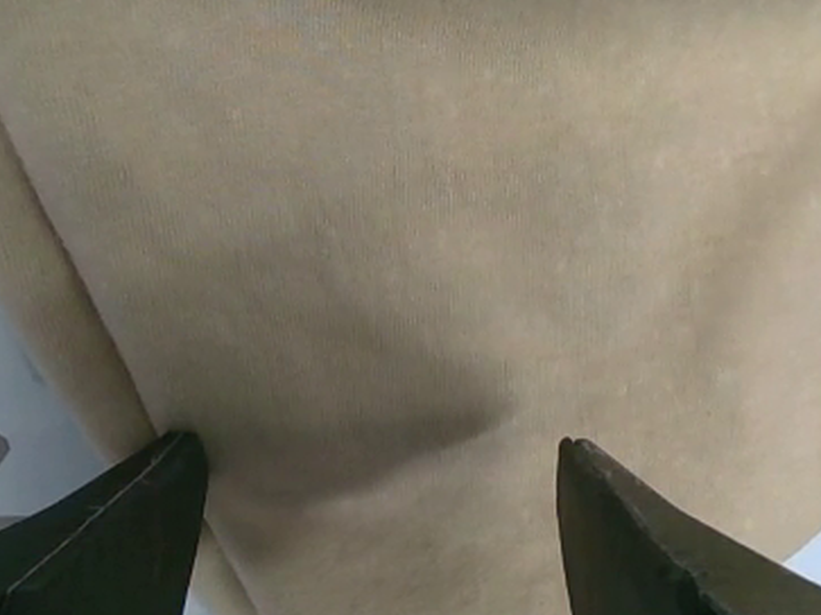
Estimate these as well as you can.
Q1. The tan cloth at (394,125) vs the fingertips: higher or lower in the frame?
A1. higher

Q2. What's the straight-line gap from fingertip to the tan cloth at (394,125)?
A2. roughly 2.1 inches

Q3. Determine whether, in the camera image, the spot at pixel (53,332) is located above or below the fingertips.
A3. above

